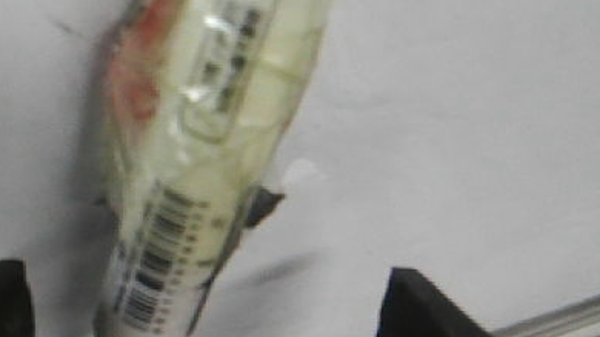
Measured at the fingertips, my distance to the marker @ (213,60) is 1.9 in.
